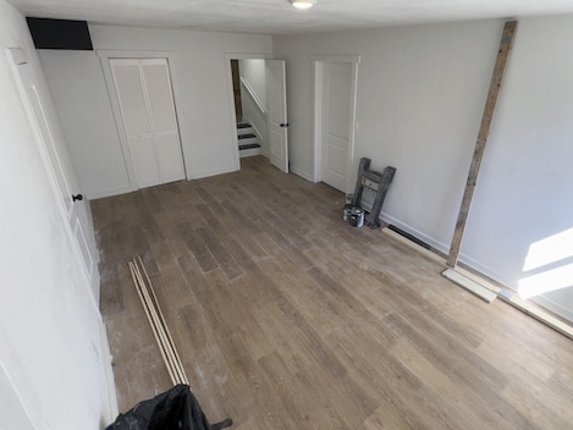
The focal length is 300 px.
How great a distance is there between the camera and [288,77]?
481cm

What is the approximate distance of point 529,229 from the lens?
7.81ft

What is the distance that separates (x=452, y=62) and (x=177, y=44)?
3689 millimetres

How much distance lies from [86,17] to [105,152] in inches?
75.1

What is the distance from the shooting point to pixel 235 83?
25.8 feet

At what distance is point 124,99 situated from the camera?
14.3 ft

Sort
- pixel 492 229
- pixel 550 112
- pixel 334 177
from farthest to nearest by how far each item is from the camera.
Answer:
pixel 334 177 → pixel 492 229 → pixel 550 112

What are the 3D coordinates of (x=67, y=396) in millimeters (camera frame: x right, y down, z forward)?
(-714, 593, 1183)

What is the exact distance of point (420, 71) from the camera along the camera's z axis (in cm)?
281

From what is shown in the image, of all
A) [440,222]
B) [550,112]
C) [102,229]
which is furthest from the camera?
[102,229]

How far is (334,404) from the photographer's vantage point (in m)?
1.97

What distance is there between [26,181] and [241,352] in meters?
1.65

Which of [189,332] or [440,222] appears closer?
[189,332]

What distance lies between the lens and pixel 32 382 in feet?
2.94

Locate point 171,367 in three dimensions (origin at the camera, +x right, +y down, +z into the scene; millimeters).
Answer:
(-739, 994, 2261)

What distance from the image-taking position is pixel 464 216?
2.73m

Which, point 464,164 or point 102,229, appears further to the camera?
point 102,229

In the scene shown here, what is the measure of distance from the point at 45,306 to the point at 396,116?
323cm

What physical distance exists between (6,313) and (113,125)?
4233 mm

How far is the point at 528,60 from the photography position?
2.02 meters

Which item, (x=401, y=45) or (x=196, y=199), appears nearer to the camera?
(x=401, y=45)

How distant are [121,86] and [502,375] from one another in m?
5.17

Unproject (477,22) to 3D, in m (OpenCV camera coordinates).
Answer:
(1.62, -1.63, 2.24)
